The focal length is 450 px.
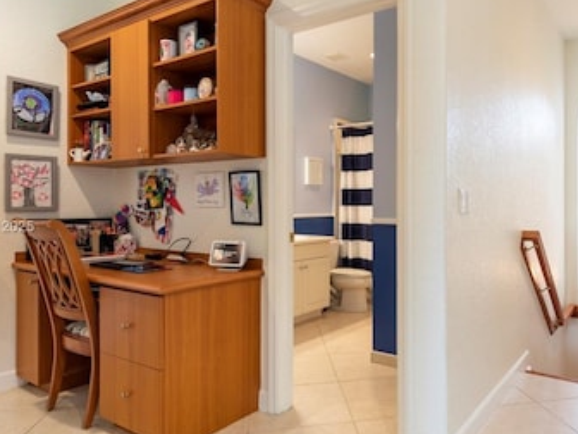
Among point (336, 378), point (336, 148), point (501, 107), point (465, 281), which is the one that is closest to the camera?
point (465, 281)

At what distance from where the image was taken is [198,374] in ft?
7.01

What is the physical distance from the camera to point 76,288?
227cm

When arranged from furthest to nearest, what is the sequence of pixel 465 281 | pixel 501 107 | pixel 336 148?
pixel 336 148
pixel 501 107
pixel 465 281

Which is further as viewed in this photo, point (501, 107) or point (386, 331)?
point (386, 331)

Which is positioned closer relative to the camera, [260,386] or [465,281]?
[465,281]

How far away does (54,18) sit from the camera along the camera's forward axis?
122 inches

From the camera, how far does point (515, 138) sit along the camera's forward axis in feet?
8.26

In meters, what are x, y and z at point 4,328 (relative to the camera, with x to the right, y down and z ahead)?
(-1.63, 0.66, 2.94)

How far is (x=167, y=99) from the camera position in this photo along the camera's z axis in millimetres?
2586

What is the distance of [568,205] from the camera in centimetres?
394

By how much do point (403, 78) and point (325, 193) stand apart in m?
3.41

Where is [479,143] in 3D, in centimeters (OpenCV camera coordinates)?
(92, -35, 202)

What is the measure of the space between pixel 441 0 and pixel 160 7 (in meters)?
1.50

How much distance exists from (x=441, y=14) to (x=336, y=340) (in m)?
2.66

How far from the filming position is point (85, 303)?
89.9 inches

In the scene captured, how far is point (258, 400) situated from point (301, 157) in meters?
3.12

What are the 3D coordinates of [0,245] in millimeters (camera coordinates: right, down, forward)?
(-1619, 171, 2912)

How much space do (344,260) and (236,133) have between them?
3102 millimetres

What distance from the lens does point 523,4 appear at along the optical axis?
2.71 meters

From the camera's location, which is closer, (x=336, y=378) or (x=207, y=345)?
(x=207, y=345)

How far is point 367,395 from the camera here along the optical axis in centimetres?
253

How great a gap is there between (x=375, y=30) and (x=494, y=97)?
1231 mm
